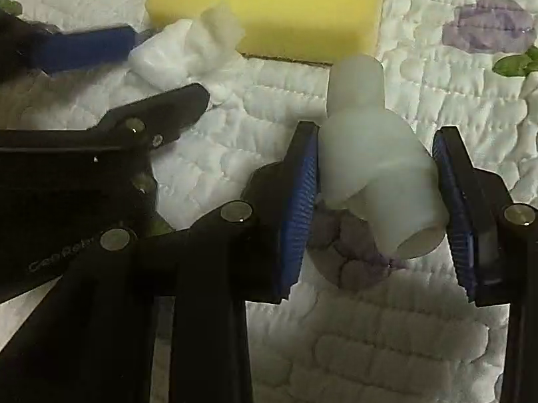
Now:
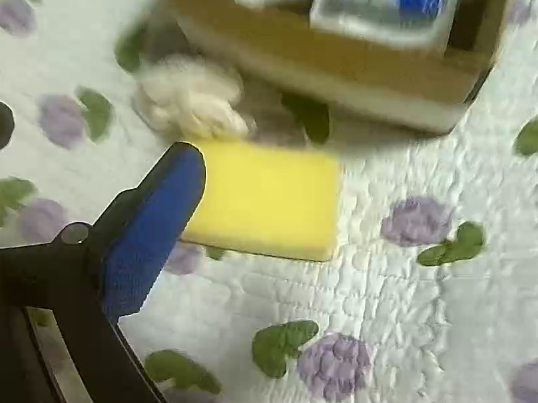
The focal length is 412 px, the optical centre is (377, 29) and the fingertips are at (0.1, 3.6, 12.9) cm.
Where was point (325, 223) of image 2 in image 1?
[362, 1]
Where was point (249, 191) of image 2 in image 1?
out of view
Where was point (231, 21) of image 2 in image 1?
out of view
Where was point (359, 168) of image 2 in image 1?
out of view
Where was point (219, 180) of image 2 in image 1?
out of view
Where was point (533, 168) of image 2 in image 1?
out of view
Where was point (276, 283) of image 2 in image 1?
[288, 98]
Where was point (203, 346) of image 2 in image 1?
[173, 195]
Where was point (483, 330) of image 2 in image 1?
out of view
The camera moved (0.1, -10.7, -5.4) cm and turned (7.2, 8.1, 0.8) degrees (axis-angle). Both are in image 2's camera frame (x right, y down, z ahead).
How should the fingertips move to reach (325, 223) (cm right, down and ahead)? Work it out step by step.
Same point in image 1: (362, 1)
Lens distortion: too large to triangulate
Estimated depth ≈ 22.5 cm
Right of the camera ≈ -3.1 cm
Down from the camera ≈ 11.6 cm
Offset = (right, down, depth) - fingertips = (-3.1, 11.6, 22.5) - (0.1, 3.6, 12.9) = (-3.2, 8.0, 9.6) cm
Between the fingers? no
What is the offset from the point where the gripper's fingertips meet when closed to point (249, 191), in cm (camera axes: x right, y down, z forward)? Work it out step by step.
Same point in image 1: out of view, so can't triangulate
Estimated depth ≈ 23.4 cm
Right of the camera ≈ -8.0 cm
Down from the camera ≈ 10.1 cm
Offset = (right, down, depth) - fingertips = (-8.0, 10.1, 23.4) - (0.1, 3.6, 12.9) = (-8.1, 6.5, 10.5) cm
Between the fingers? no
